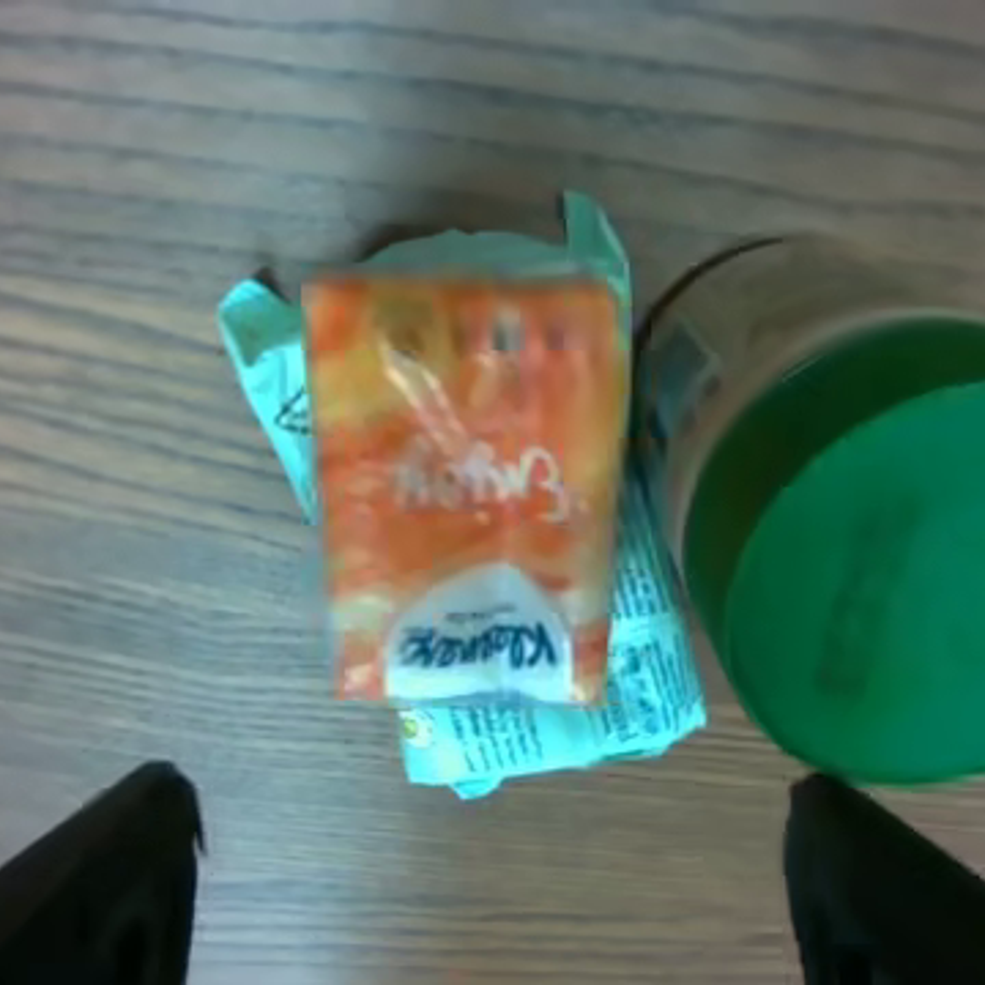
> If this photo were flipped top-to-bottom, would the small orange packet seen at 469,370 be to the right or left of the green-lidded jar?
left
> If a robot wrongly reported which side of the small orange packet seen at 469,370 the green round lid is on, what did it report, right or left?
left
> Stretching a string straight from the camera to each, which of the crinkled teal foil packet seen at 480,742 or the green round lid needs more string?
the crinkled teal foil packet
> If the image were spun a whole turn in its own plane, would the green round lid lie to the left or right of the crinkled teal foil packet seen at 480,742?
right
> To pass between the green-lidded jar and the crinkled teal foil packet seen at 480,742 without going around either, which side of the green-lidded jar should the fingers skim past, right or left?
left
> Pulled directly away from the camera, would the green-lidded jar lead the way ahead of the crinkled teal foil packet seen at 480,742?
no
